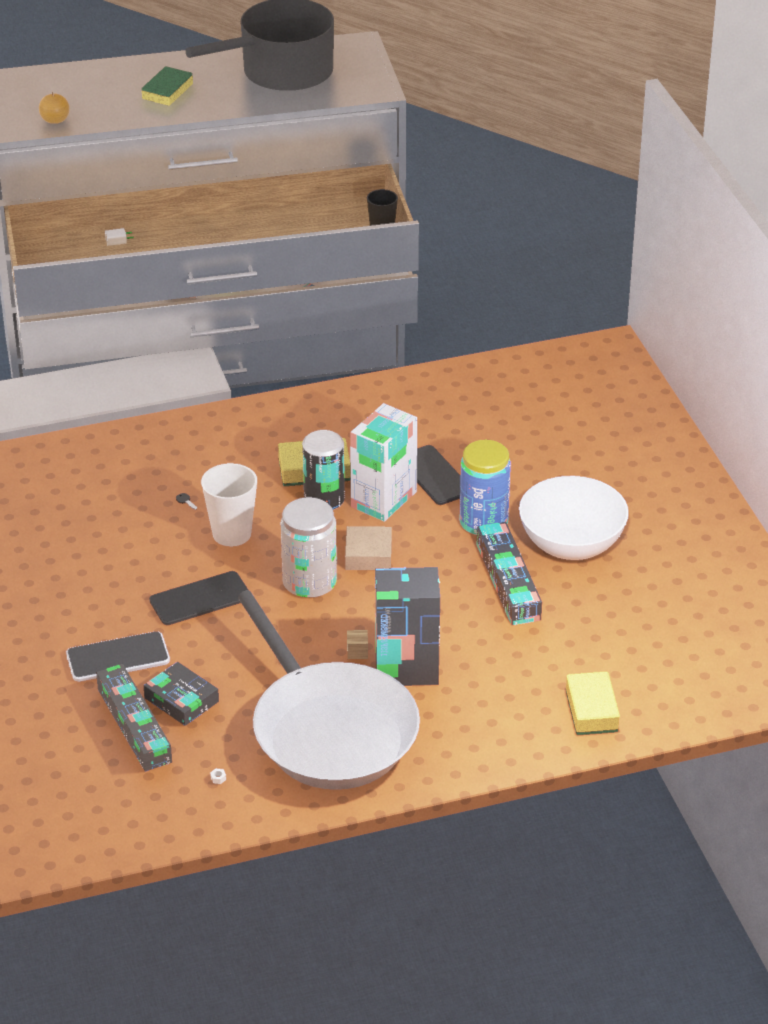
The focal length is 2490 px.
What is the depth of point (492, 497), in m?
3.917
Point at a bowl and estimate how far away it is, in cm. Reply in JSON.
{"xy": [573, 516], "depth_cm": 399.4}
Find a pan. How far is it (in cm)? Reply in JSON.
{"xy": [331, 717], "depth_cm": 365.3}
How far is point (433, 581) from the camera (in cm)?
362.4
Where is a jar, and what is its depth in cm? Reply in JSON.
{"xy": [308, 547], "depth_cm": 378.8}
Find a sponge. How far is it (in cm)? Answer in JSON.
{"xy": [592, 703], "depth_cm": 363.1}
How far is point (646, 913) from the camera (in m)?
4.472
